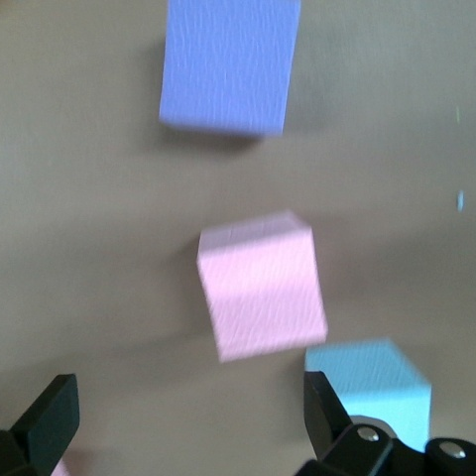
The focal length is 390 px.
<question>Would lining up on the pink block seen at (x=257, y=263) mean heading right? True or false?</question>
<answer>True</answer>
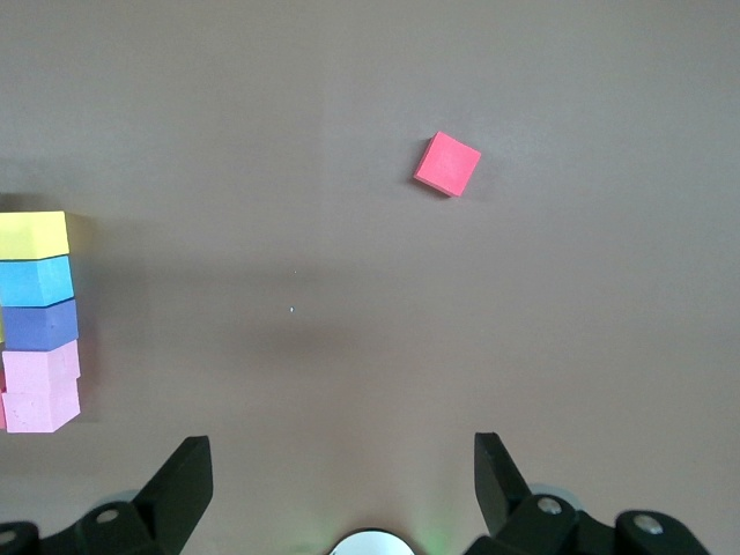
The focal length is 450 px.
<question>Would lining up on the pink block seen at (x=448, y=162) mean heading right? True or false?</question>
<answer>True</answer>
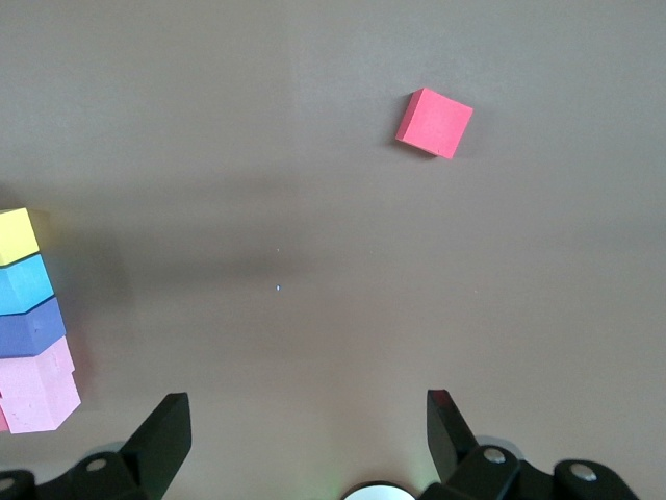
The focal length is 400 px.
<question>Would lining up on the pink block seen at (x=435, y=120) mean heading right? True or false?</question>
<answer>True</answer>
